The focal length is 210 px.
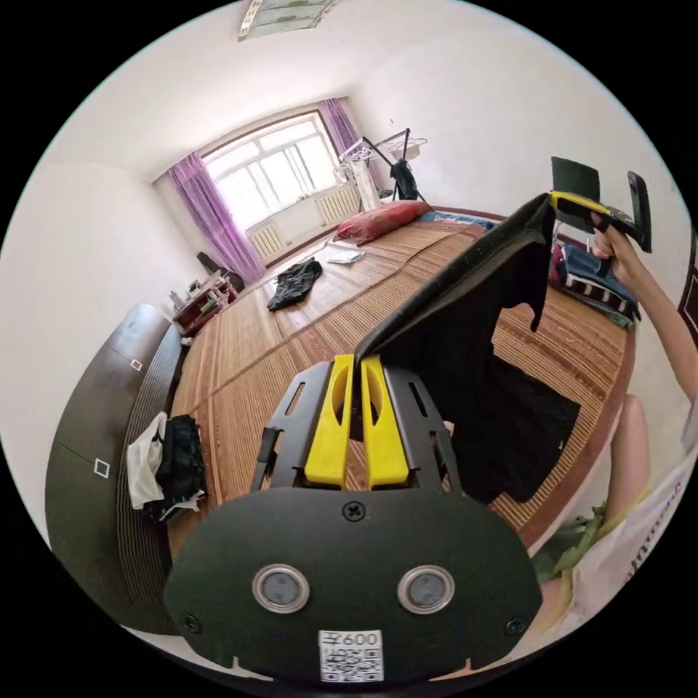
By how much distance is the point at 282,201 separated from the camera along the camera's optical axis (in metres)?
3.864

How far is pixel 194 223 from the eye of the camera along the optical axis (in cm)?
310.5

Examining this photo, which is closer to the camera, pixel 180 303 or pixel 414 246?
pixel 414 246

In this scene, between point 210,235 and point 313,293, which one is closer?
point 313,293

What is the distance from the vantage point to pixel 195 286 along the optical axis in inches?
93.75

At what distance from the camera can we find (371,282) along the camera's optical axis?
46.72 inches

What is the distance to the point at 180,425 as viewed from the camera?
691 millimetres

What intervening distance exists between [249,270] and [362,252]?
12.605 ft

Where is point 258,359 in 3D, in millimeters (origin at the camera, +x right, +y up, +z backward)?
(-517, -20, -1078)

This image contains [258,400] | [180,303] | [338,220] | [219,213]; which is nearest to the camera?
[258,400]

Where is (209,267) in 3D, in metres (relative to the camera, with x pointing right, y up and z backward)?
(-3.210, 1.994, -3.759)

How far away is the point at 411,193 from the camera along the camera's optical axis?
2.583 m

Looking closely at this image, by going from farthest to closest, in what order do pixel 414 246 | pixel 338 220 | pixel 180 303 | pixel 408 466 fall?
pixel 338 220 > pixel 180 303 > pixel 414 246 > pixel 408 466

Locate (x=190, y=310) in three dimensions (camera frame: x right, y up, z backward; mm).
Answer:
(-1966, 549, -2016)

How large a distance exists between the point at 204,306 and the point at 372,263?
1.996m

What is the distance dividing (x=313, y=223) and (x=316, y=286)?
408.1cm

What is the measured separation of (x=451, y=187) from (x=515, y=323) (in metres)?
3.871

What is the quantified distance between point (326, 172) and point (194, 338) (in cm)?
483.8

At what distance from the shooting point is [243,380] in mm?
1011

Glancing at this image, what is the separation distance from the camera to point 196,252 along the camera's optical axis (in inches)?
136.71

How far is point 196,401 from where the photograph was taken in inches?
41.57

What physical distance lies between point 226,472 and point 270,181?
5404 mm

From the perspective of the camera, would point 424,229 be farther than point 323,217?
No
